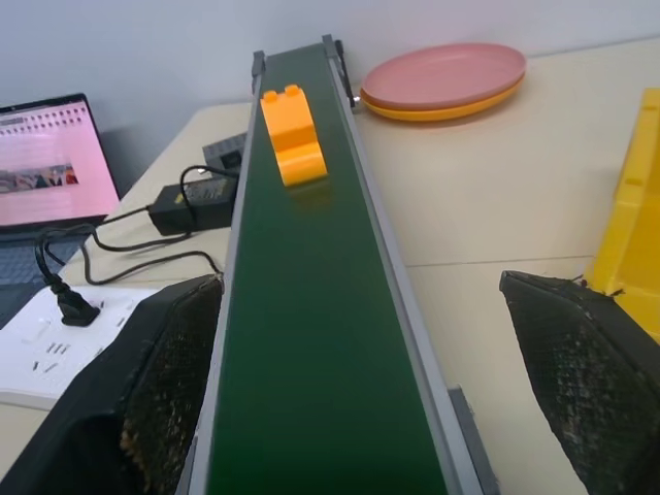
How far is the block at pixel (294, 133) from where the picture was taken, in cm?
28.8 cm
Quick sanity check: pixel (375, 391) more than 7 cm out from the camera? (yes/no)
yes
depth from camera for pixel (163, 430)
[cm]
6.6 cm
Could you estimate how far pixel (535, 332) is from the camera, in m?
0.086 m
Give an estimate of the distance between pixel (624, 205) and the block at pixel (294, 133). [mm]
203 mm
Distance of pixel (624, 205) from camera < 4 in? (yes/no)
no
